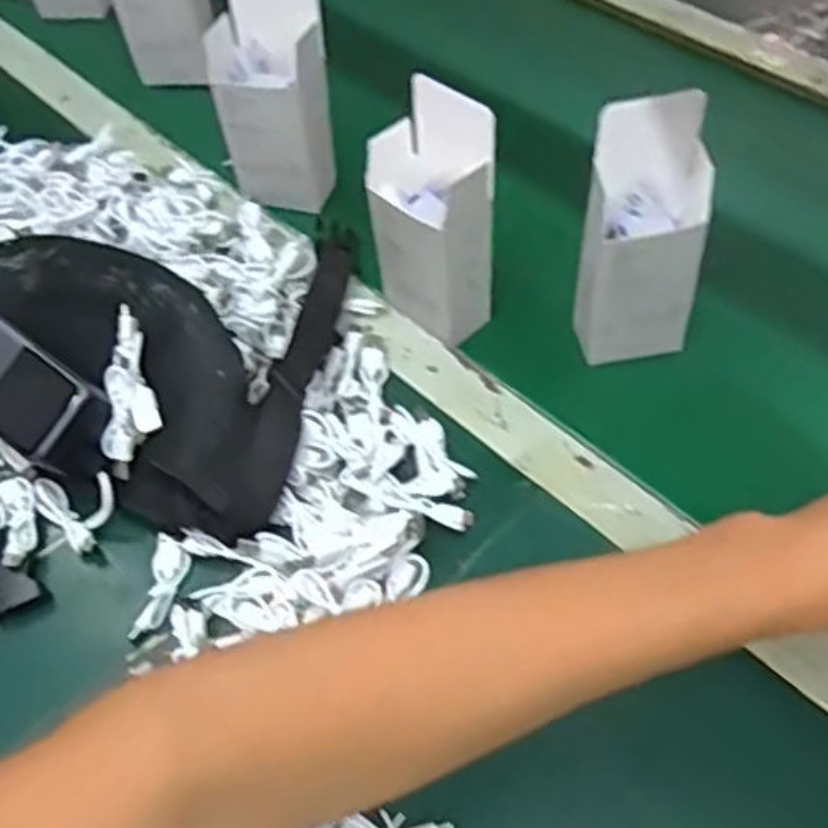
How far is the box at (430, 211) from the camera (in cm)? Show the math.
Endpoints: (430, 77), (424, 331)
True size ≈ 15.7 cm
Size in pixels = √((430 - 424)² + (331 - 77)²) = 254 px
Focal length ≈ 900 px
Distance from the camera = focal length × true size / size in pixels = 900 × 15.7 / 254 = 55.6 cm
